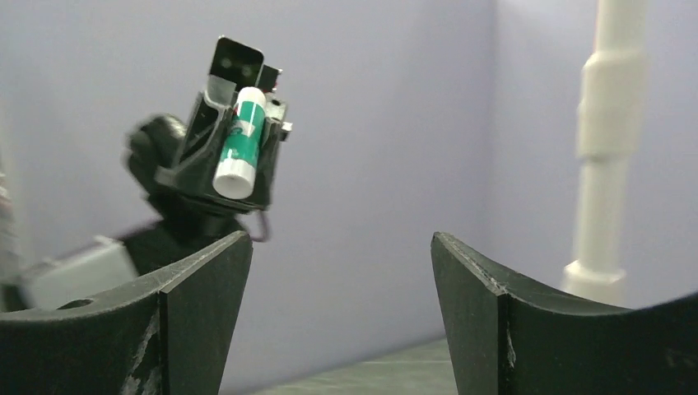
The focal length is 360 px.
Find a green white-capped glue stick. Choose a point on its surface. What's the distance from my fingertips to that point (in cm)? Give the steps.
Where the fingertips would meet: at (341, 240), depth ≈ 14.9 cm
Green white-capped glue stick: at (236, 170), depth ≈ 18.1 cm
Ahead = object depth - fingertip depth = 18.1 - 14.9 = 3.2 cm
Right of the fingertips ≈ -5.5 cm
Down from the fingertips ≈ -3.1 cm
Distance = sqrt(ahead^2 + right^2 + down^2) = sqrt(3.2^2 + (-5.5)^2 + (-3.1)^2) = 7.1 cm
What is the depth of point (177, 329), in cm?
8.8
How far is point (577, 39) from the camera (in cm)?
67.2
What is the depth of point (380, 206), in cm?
84.8
